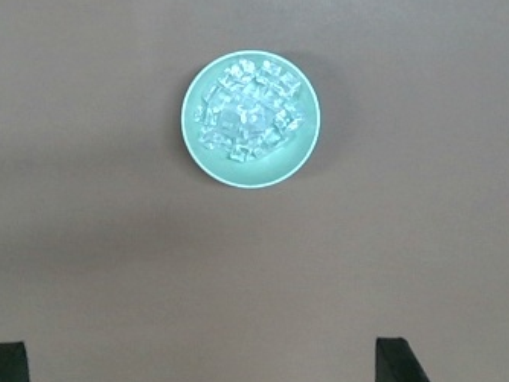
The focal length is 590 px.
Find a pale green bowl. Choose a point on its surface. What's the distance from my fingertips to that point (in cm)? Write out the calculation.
Where the fingertips would meet: at (202, 350), depth ≈ 16.4 cm
Pale green bowl: at (259, 172), depth ≈ 59.9 cm
Forward = object depth - fingertip depth = 59.9 - 16.4 = 43.5 cm
Right of the fingertips ≈ 3.0 cm
Down from the fingertips ≈ -2.3 cm
Straight-line distance = √(forward² + right² + down²) = √(43.5² + 3.0² + (-2.3)²) = 43.7 cm
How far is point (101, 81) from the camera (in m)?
0.619
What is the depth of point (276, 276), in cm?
65.3
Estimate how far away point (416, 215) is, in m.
0.642
